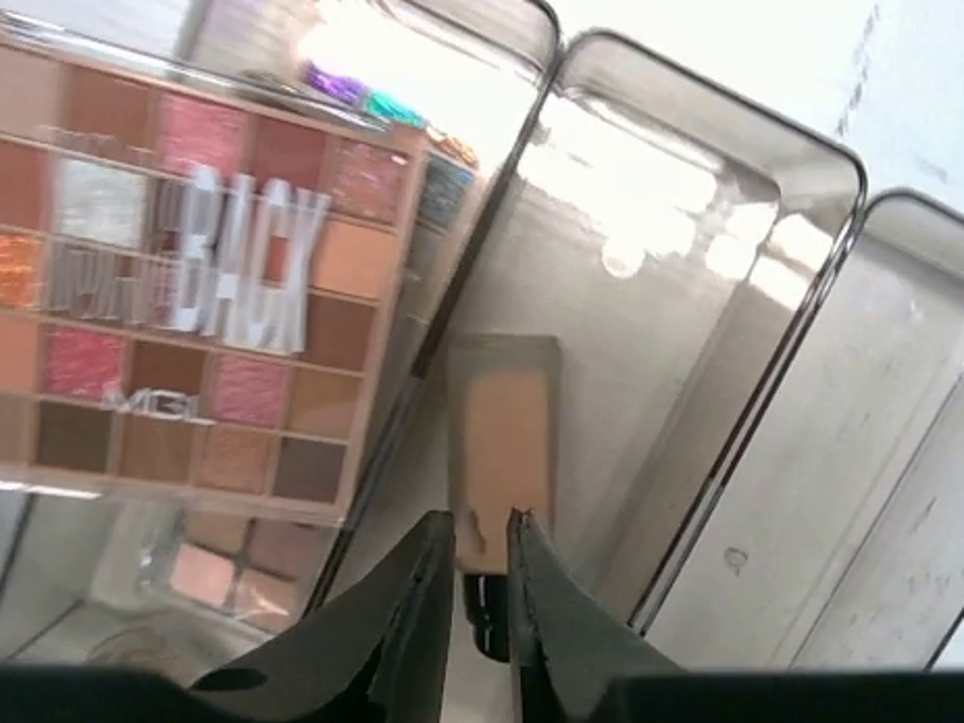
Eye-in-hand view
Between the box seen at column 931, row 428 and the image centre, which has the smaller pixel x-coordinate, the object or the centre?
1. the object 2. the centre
2.
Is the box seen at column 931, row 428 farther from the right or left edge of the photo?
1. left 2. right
1.
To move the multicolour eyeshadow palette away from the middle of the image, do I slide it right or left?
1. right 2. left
2.
